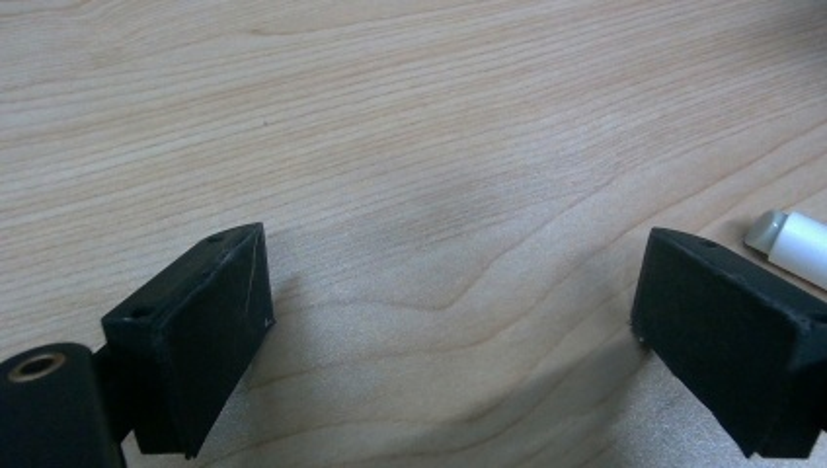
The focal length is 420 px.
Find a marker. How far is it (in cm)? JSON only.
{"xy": [792, 238], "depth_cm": 9.6}
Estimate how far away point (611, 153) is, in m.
0.12
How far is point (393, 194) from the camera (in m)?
0.11
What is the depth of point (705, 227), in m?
0.11
